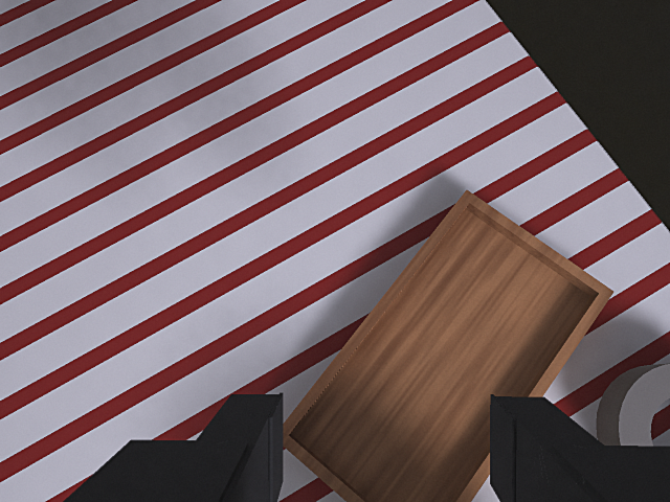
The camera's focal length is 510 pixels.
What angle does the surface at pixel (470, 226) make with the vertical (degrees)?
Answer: About 90 degrees.
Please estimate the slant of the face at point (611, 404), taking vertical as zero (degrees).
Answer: About 0 degrees.
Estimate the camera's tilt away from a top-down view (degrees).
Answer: About 15 degrees.
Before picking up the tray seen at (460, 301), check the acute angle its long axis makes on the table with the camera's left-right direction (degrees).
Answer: About 51 degrees.
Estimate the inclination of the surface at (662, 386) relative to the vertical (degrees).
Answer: About 90 degrees.
